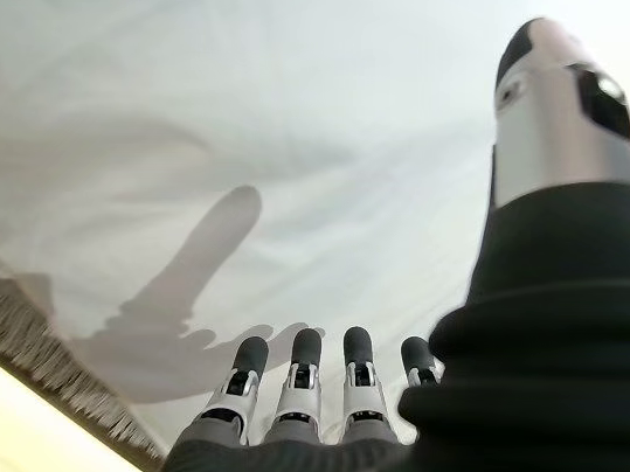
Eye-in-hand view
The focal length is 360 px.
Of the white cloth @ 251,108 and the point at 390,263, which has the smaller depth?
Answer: I'd say the white cloth @ 251,108.
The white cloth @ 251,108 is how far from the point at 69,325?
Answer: roughly 16.6 cm
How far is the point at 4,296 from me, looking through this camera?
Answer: That's 20.7 cm.
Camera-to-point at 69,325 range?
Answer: 21.3 cm or so.
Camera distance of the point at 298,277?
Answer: 20.9 cm.
